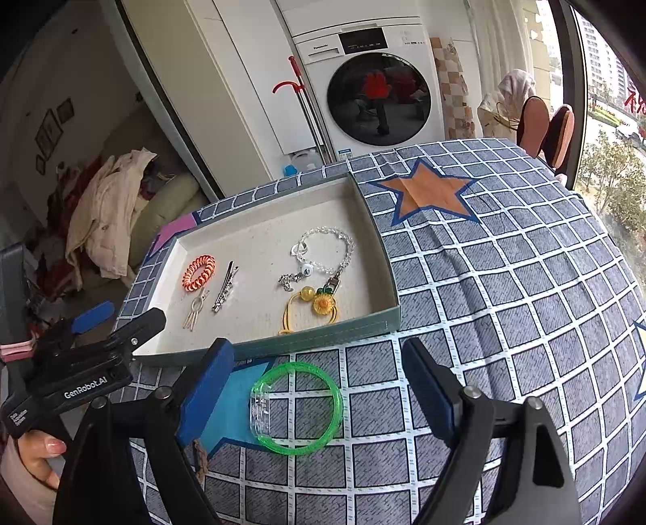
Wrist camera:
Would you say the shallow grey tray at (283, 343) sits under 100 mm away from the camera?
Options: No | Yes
No
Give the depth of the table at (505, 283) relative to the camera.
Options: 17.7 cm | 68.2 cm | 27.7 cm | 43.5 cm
17.7 cm
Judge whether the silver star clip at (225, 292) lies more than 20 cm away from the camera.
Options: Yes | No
Yes
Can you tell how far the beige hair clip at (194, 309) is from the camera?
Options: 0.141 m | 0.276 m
0.276 m
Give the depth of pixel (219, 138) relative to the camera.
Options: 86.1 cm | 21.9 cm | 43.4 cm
86.1 cm
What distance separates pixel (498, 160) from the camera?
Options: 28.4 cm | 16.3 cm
28.4 cm
